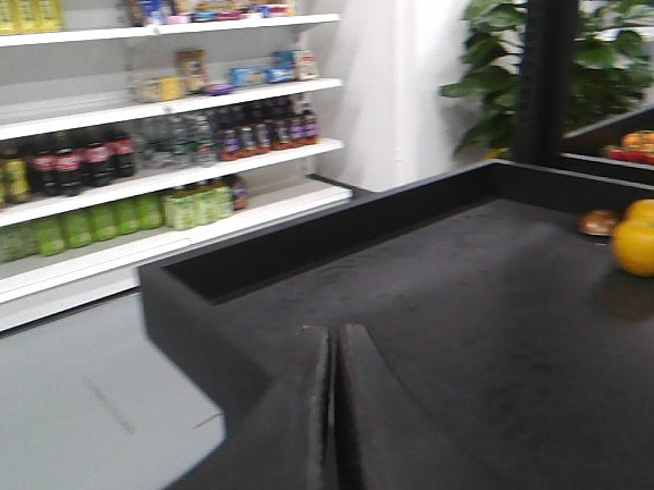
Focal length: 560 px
distance from camera to pixel (195, 10) ... 2.50 m
viewer distance to pixel (348, 23) ... 2.89 m
direct distance pixel (195, 10)–pixel (38, 15) ... 0.67 m
nearest to cam (pixel (135, 388)|pixel (363, 292)) ... pixel (363, 292)
lens-to-pixel (284, 300) distance ... 0.77 m
pixel (38, 15) depth (from camera) ... 2.08 m
Euclidean distance pixel (363, 292) to pixel (284, 300) ... 0.11 m
